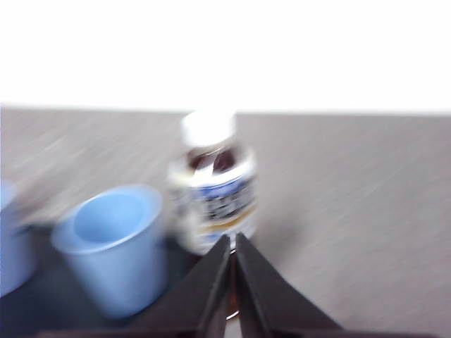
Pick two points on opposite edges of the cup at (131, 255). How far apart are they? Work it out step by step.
Physical size: about 12.5 cm
Endpoints: (91, 198), (159, 294)
Size in the image = sqrt((159 - 91)^2 + (294 - 198)^2) = 118 px
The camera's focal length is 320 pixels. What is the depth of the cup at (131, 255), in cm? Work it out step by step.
Depth = focal length * physical size / size in the image = 320 * 12.5 / 118 = 33.9 cm
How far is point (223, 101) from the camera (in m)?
0.744
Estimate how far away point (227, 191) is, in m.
0.234
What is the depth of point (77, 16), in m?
0.682
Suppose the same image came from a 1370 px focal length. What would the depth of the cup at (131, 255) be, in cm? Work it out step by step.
Depth = focal length * physical size / size in the image = 1370 * 12.5 / 118 = 145.1 cm
